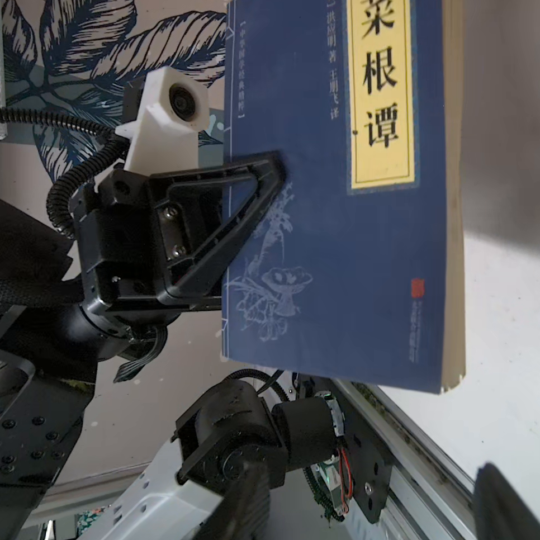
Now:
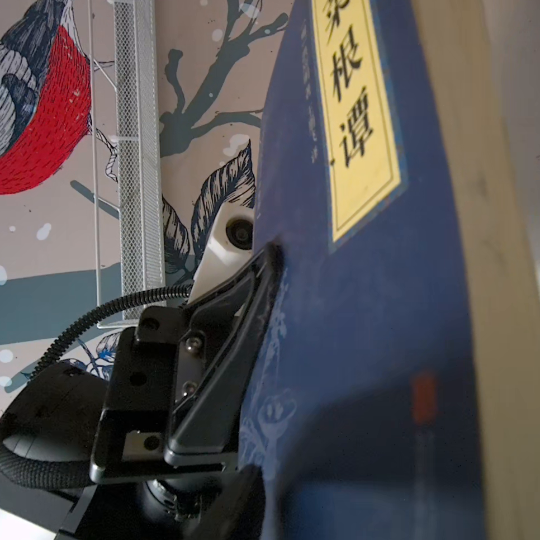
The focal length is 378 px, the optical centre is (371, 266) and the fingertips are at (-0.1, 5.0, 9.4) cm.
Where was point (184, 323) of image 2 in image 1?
[154, 192]
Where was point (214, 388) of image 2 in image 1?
[215, 255]
